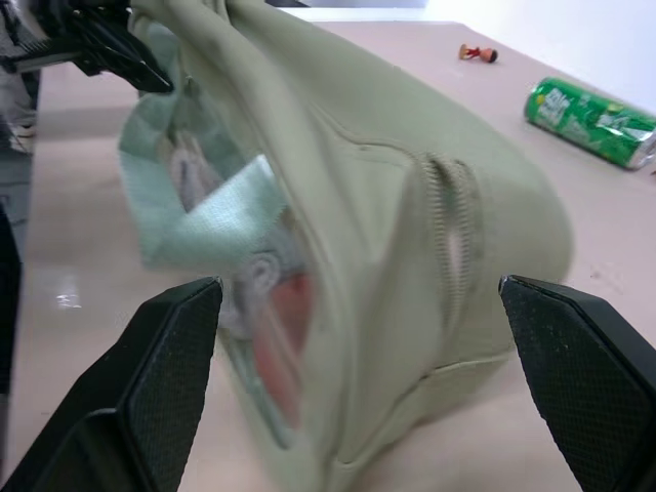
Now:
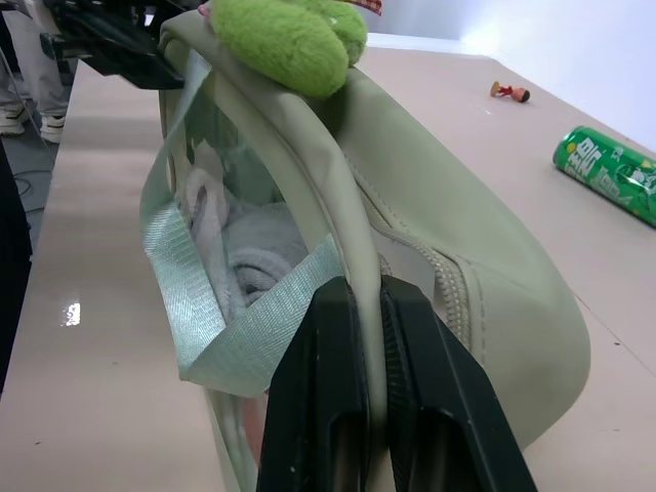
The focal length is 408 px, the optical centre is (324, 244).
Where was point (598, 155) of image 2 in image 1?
[566, 104]
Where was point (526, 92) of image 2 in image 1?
[494, 52]
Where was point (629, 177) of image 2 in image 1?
[597, 122]
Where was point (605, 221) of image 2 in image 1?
[577, 167]
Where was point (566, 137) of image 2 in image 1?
[534, 90]
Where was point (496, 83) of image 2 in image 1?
[464, 45]
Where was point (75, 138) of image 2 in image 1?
[50, 133]
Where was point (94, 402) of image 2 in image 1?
hidden
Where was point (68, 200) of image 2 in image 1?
[52, 192]
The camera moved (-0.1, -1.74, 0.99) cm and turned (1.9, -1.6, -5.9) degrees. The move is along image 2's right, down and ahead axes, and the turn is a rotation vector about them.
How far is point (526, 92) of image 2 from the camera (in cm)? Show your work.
Same point in image 1: (494, 52)
Lens distortion: small
Without the rotation = (494, 52) rotated by (-1.9, 1.6, 5.9) degrees = (523, 85)
Parallax in y = 85 - 92 = -7 px, too small to triangulate
Estimated depth ≈ 68.7 cm
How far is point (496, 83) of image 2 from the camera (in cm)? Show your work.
Same point in image 1: (464, 45)
Lens distortion: small
Without the rotation = (464, 45) rotated by (-1.9, 1.6, 5.9) degrees = (494, 75)
Parallax in y = 75 - 83 = -8 px, too small to triangulate
Estimated depth ≈ 68.4 cm
